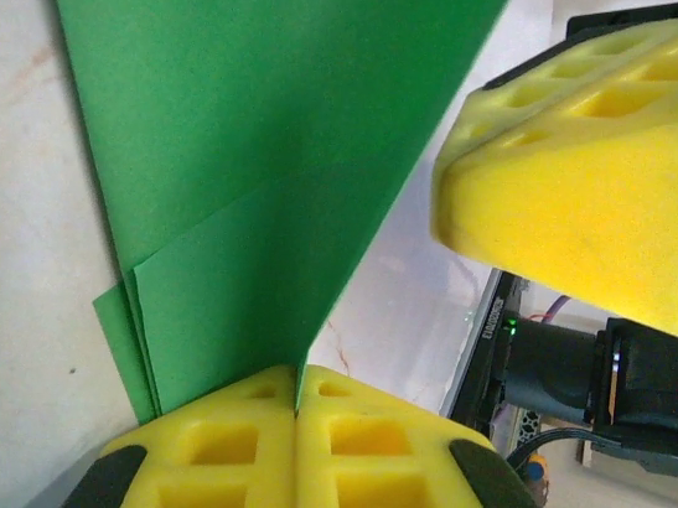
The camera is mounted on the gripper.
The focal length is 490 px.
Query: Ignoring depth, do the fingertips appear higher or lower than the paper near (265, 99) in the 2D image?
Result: Lower.
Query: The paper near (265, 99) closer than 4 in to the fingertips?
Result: Yes.
